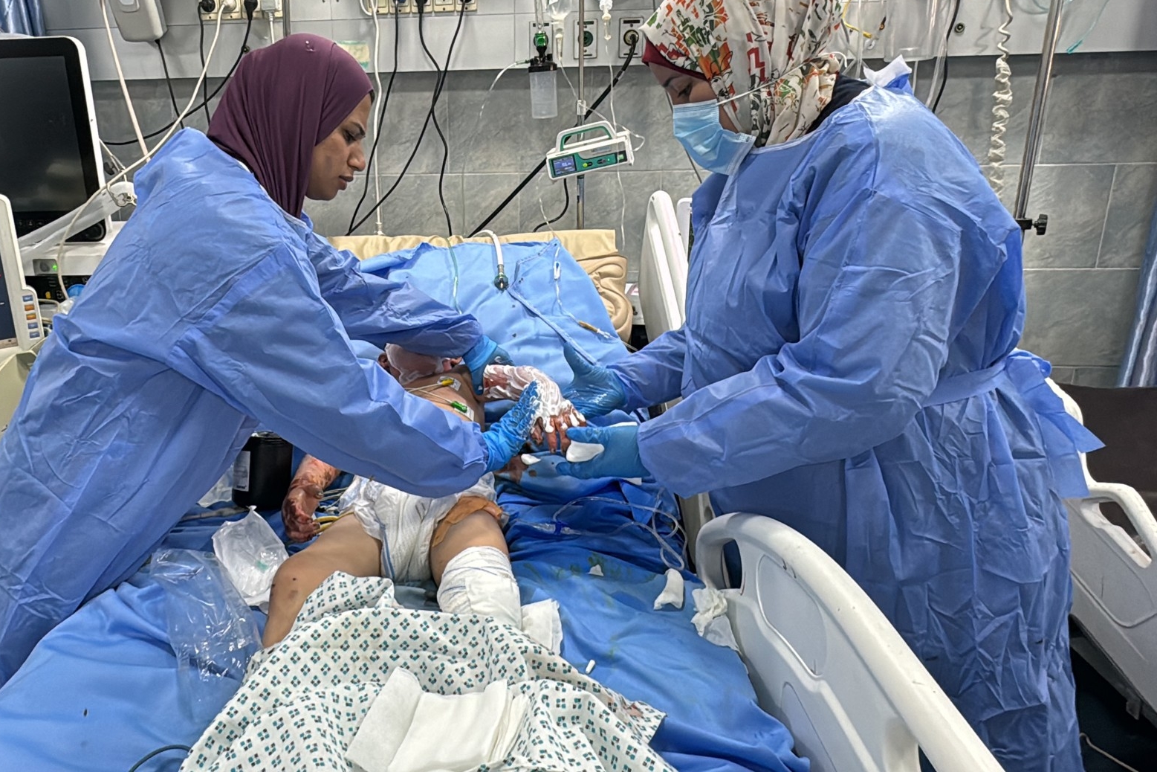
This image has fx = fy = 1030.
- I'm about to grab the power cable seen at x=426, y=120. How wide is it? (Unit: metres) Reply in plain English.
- Edge to edge, the power cable seen at x=426, y=120 spans 0.01m.
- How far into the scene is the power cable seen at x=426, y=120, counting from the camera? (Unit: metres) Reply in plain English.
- The camera is separated from the power cable seen at x=426, y=120 by 2.30m.
